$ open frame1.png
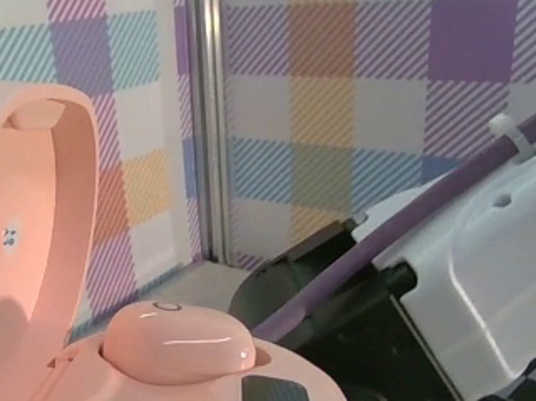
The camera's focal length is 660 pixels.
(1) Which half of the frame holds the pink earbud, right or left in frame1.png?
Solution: left
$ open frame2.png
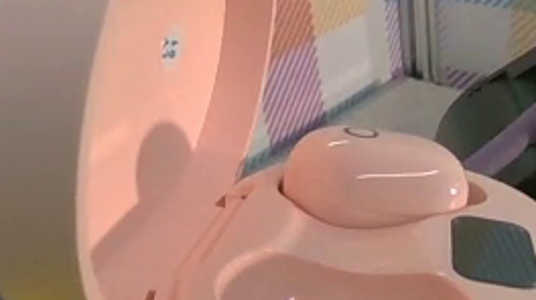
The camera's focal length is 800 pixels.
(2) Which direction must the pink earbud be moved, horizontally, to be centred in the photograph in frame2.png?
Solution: left
